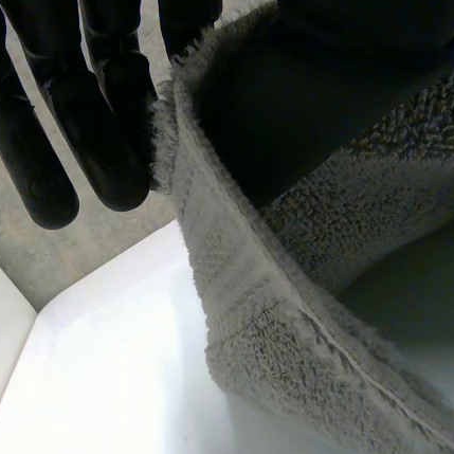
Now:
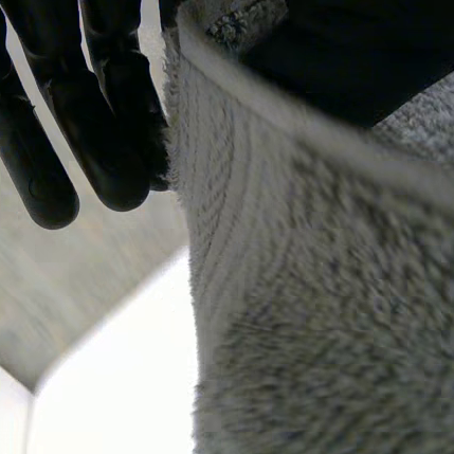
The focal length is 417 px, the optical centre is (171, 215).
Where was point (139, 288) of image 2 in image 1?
[156, 227]
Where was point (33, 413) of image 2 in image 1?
[35, 327]
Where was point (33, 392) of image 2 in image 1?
[38, 312]
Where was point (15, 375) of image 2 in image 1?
[24, 292]
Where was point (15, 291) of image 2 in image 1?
hidden
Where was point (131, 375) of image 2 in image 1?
[128, 297]
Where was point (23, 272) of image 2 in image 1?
hidden
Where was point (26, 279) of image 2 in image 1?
hidden
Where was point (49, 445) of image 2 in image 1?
[39, 353]
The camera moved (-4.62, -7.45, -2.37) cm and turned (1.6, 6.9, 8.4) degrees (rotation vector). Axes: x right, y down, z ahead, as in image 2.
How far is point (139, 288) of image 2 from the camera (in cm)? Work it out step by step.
Match in image 1: (156, 227)
Lens distortion: small
Corrected for the turn = (156, 227) rotated by (-1.6, -6.9, -8.4) degrees = (108, 245)
Disparity in y = 245 - 288 = -43 px
Pixels from centre = 245 - 215 = 30 px
Depth = (focal length * move down - pixels from centre * move ahead) / disparity = (417 * (-7.45) - 30 * (-2.37)) / (-43) = (-3106.65 - (-71.1)) / (-43) = -3035.55 / (-43) = 70.6 cm
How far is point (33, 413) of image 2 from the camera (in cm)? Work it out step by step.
Match in image 1: (35, 327)
Lens distortion: small
Corrected for the turn = (35, 327) rotated by (-1.6, -6.9, -8.4) degrees = (-4, 369)
Disparity in y = 369 - 413 = -44 px
Pixels from centre = 369 - 215 = 154 px
Depth = (focal length * move down - pixels from centre * move ahead) / disparity = (417 * (-7.45) - 154 * (-2.37)) / (-44) = (-3106.65 - (-364.98)) / (-44) = -2741.67 / (-44) = 62.3 cm
